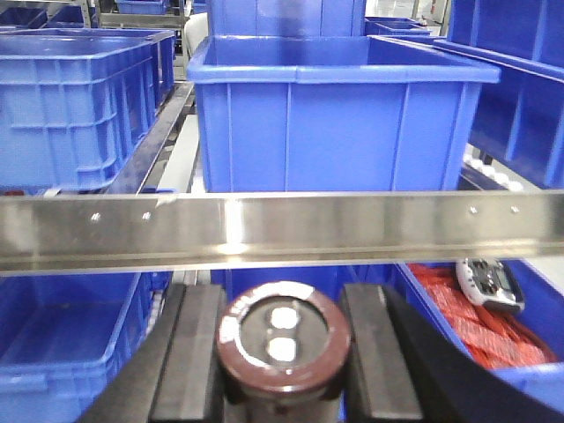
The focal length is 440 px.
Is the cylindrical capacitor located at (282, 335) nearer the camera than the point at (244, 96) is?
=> Yes.
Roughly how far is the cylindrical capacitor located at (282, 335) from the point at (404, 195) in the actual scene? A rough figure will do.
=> 484 millimetres.
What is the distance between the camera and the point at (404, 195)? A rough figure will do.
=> 549 millimetres.
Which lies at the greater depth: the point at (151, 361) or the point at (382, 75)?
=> The point at (382, 75).
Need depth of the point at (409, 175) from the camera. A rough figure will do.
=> 558 millimetres.
